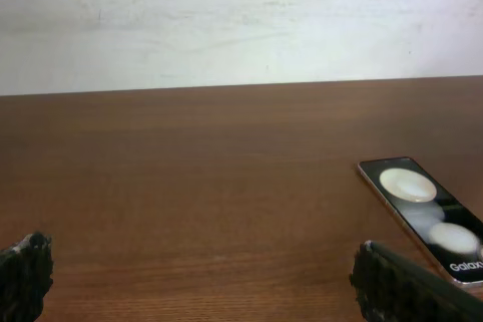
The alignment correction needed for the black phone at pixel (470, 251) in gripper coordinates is 23.2 cm to the right and 14.0 cm down.
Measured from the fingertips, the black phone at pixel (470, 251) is 30.7 cm away.
